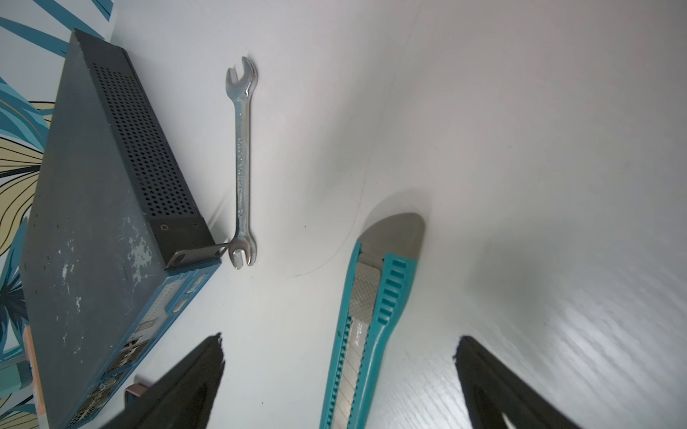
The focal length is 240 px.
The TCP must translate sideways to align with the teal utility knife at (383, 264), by 2.2 centimeters to the right.
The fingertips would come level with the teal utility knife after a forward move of 3.7 centimeters.
